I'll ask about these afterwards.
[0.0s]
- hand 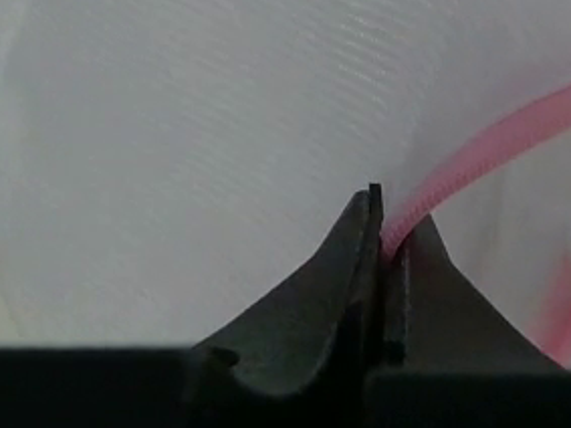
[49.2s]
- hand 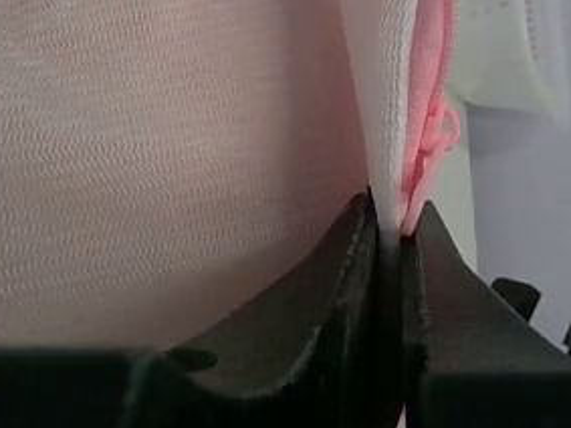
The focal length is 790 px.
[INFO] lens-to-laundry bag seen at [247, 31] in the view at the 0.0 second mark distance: 9.7 in
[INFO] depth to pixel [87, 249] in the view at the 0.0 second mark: 11.1 in
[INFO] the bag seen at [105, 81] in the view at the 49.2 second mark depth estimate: 6.9 in
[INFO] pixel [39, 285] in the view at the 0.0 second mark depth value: 11.6 in
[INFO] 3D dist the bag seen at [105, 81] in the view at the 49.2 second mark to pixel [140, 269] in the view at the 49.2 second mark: 1.6 in
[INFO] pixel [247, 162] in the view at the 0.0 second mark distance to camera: 10.1 in
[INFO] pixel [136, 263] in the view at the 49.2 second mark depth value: 6.7 in
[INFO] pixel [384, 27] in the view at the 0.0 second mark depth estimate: 9.1 in
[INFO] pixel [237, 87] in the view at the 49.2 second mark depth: 6.9 in
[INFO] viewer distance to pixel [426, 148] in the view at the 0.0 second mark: 9.2 in
